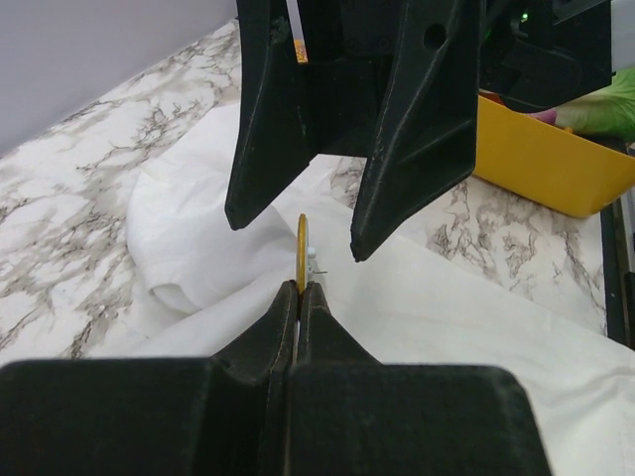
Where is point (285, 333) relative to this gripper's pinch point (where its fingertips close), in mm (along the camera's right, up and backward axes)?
(-2, -3, 55)

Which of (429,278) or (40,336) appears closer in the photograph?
(40,336)

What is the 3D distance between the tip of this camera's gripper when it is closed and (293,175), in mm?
73

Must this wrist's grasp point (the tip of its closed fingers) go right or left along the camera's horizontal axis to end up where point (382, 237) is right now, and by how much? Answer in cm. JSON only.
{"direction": "right", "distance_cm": 2.9}

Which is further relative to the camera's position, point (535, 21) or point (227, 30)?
point (227, 30)

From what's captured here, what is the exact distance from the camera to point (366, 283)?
414 millimetres

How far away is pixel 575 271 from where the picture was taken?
0.48 metres

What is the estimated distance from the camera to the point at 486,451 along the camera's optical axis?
29 mm

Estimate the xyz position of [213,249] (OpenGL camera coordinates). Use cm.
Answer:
(-11.1, -0.7, -40.7)

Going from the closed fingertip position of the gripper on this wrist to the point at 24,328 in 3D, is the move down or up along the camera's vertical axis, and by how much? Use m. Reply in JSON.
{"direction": "down", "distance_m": 0.055}

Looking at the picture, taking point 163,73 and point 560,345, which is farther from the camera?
point 163,73

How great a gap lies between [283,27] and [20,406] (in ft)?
0.58

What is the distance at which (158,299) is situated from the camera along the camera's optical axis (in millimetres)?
364

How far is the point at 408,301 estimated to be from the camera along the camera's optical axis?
40.8 cm

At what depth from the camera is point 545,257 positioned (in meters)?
0.49

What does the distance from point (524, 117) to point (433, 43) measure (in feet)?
1.27

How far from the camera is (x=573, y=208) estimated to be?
1.728ft

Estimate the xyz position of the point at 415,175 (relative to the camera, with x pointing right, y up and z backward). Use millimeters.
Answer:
(38, 27, -155)

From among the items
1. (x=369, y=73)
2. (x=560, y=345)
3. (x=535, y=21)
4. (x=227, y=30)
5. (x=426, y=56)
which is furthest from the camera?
(x=227, y=30)

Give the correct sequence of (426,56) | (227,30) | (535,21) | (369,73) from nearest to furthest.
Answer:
(426,56)
(369,73)
(535,21)
(227,30)

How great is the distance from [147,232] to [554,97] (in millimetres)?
374

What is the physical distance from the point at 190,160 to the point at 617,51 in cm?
42.4

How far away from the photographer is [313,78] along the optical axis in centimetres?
19.5

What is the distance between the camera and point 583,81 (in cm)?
22.9

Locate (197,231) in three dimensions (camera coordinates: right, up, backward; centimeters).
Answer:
(-13.1, 1.2, -41.8)

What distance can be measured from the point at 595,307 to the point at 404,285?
0.24 m

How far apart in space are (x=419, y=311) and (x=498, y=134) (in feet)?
0.84
